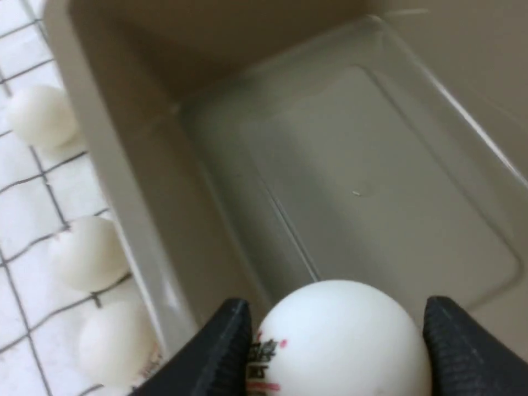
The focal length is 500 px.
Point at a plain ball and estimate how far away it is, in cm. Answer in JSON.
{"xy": [340, 347], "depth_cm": 9.3}
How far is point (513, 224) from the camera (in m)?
0.270
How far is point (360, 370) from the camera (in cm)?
9.0
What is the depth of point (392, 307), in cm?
10.5
